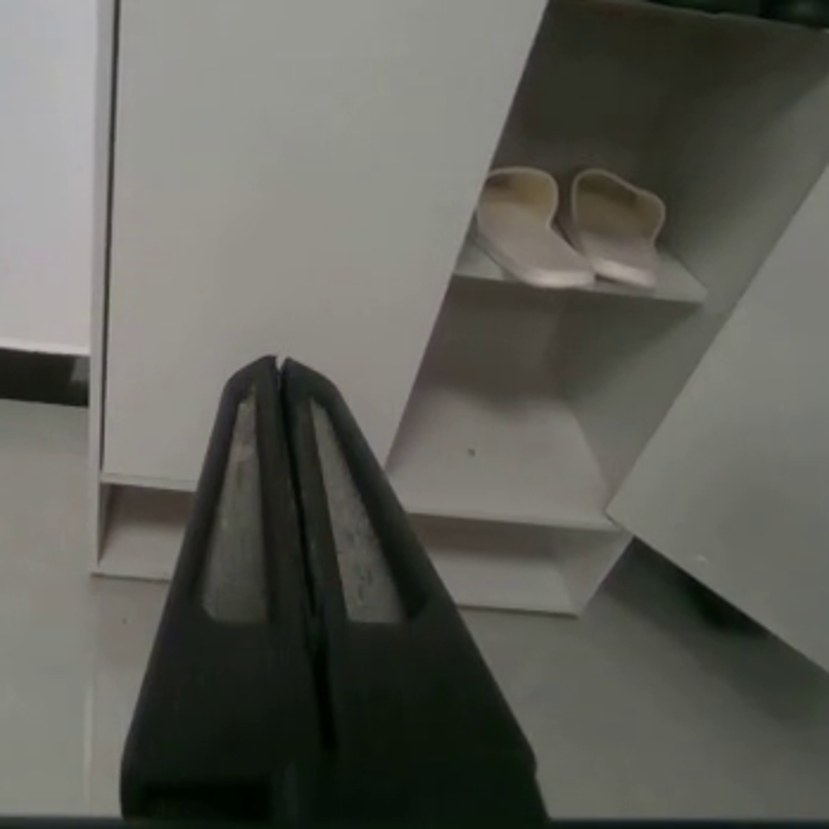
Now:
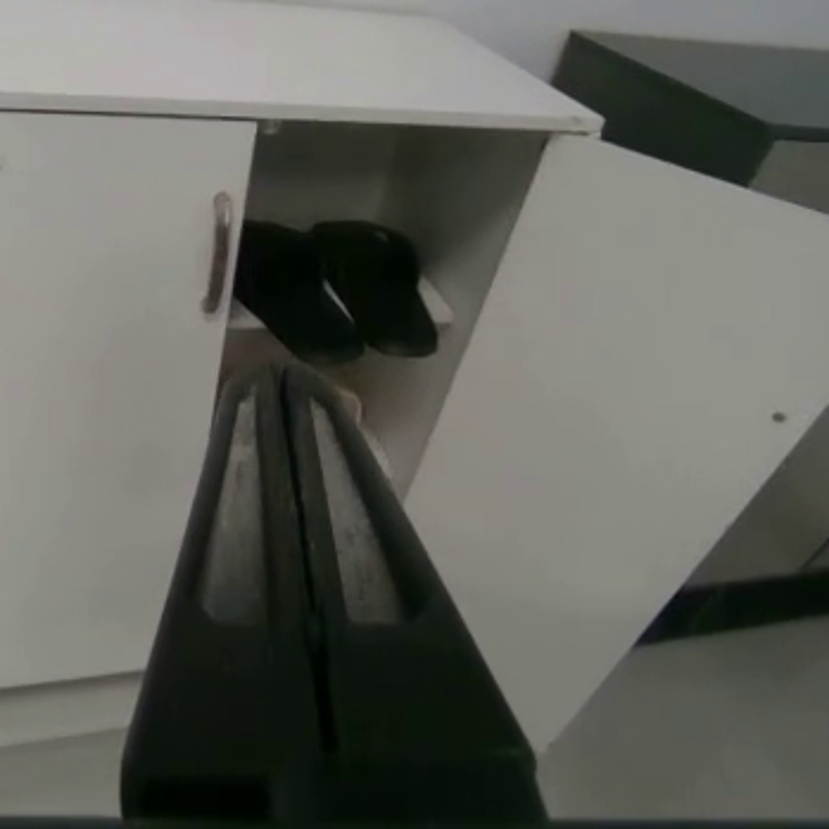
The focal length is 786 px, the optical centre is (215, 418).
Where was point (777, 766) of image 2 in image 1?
out of view
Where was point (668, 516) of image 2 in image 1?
out of view
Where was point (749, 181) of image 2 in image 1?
out of view
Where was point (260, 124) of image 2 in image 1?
out of view
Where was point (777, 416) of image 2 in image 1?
out of view
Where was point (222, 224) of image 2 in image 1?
out of view
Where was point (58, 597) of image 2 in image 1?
[269, 353]
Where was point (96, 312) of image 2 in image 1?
out of view
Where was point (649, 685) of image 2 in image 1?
out of view
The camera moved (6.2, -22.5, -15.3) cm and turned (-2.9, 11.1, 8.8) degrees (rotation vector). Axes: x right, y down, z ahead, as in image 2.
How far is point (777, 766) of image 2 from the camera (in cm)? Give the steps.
In image 1: out of view, so can't triangulate
Depth ≈ 97.2 cm
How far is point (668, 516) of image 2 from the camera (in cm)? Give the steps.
In image 1: out of view, so can't triangulate
Depth ≈ 57.2 cm
